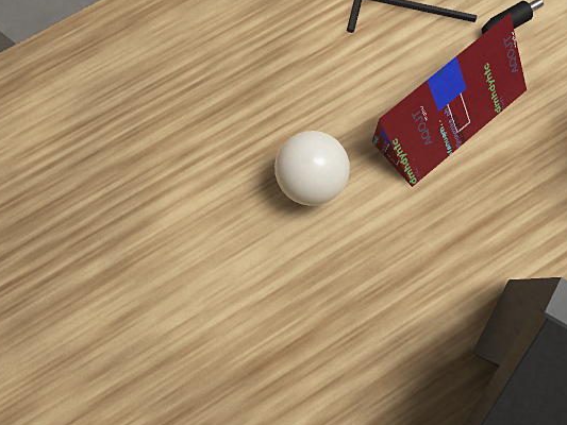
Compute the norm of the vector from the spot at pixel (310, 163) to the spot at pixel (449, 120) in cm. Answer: 8.3
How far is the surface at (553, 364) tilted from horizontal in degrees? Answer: 16
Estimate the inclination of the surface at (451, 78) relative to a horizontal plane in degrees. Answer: 49
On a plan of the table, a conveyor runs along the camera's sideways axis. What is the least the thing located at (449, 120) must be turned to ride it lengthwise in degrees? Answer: 39
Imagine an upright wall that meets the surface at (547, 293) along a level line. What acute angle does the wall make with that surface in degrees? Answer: 1
